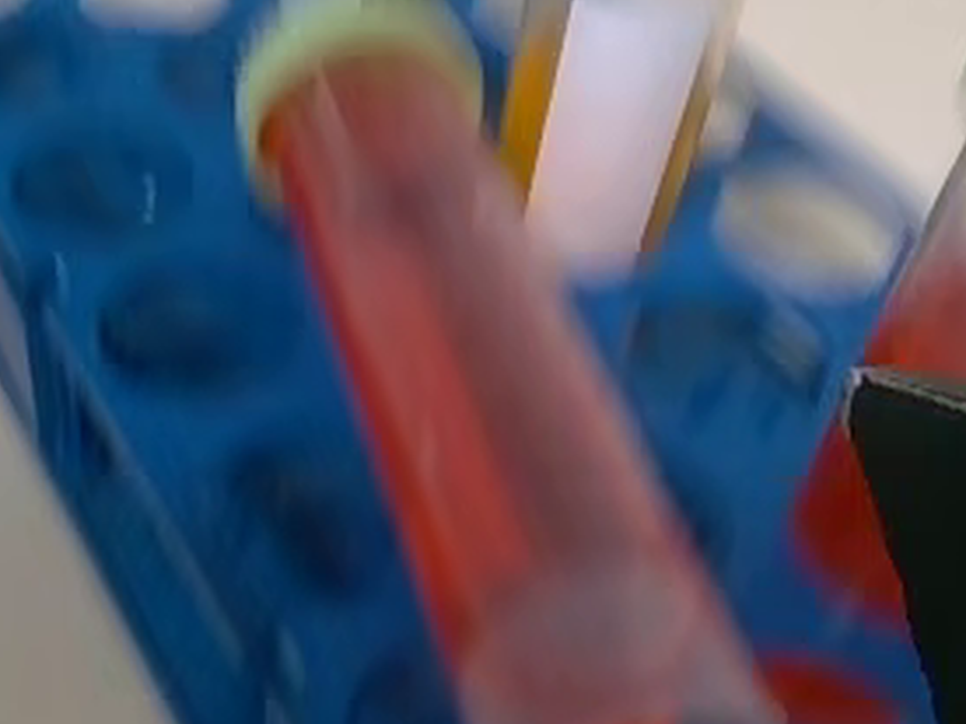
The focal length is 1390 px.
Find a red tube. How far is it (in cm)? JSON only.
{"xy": [621, 718], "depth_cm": 12.2}
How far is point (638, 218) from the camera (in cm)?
19.1
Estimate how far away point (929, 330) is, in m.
0.14
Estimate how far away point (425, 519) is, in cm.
14.5
